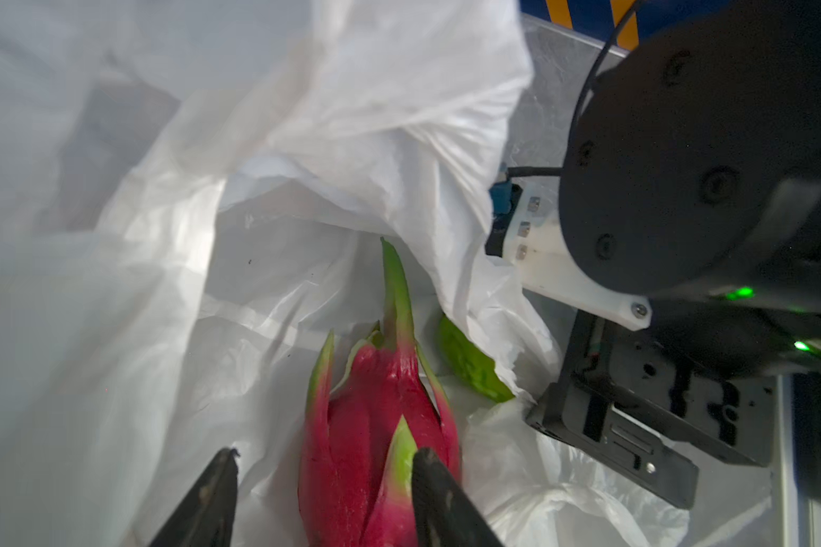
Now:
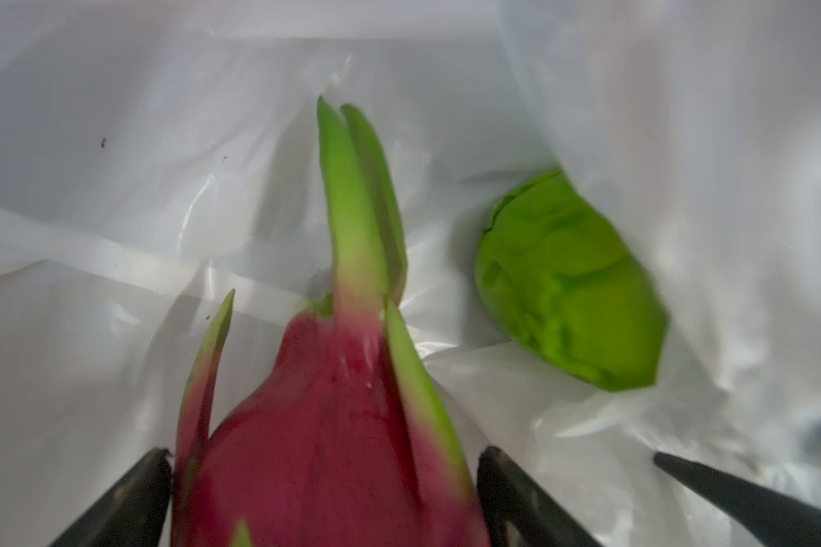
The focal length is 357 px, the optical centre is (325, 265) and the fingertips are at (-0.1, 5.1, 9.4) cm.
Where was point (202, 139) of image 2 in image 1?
[299, 265]
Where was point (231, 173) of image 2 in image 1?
[315, 281]
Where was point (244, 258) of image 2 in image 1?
[312, 323]
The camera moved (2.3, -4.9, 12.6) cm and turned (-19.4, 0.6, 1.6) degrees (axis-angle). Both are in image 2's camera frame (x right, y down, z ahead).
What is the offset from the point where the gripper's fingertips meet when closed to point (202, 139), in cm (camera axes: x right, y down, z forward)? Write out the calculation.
Same point in image 1: (299, 265)
Lens distortion: small
Without the rotation = (299, 265) rotated by (19.4, -0.6, -1.6) degrees = (292, 140)
Shift in x = 292 - 202 = 90 px
Pixels from centre = 292 - 325 = -33 px
Depth = (focal length * move right - pixels from centre * move ahead) / shift = (357 * 2.3 - (-33) * 12.6) / 90 = (821.1 - (-415.8)) / 90 = 1236.9 / 90 = 13.7 cm
Right of the camera: about -4.8 cm
Down from the camera: about -4.5 cm
Offset = (right, down, depth) - fingertips = (-4.8, -4.5, 13.7) - (-0.1, 5.1, 9.4) = (-4.7, -9.6, 4.3) cm
Between the fingers? no
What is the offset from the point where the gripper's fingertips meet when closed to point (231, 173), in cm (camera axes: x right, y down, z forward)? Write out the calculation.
Same point in image 1: (315, 281)
Lens distortion: small
Without the rotation = (315, 281) rotated by (19.4, -0.6, -1.6) degrees = (309, 157)
Shift in x = 309 - 231 = 78 px
Pixels from centre = 309 - 325 = -16 px
Depth = (focal length * move right - pixels from centre * move ahead) / shift = (357 * 2.3 - (-16) * 12.6) / 78 = (821.1 - (-201.6)) / 78 = 1022.7 / 78 = 13.1 cm
Right of the camera: about -3.4 cm
Down from the camera: about -3.2 cm
Offset = (right, down, depth) - fingertips = (-3.4, -3.2, 13.1) - (-0.1, 5.1, 9.4) = (-3.3, -8.3, 3.7) cm
Between the fingers? no
